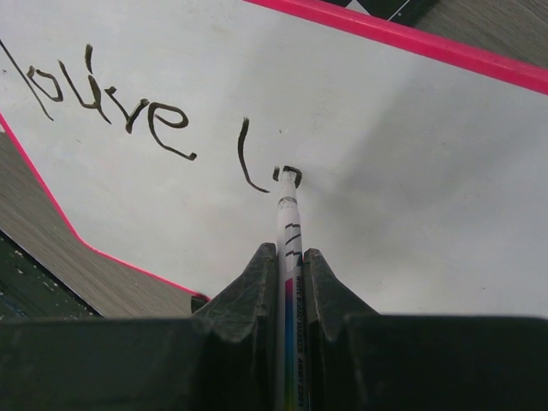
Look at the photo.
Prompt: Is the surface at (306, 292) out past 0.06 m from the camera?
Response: Yes

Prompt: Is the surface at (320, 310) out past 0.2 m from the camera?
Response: No

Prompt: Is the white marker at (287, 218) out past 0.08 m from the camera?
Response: Yes

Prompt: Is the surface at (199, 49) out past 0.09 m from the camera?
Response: Yes

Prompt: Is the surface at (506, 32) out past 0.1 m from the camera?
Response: Yes

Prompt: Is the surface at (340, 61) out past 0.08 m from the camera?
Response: Yes

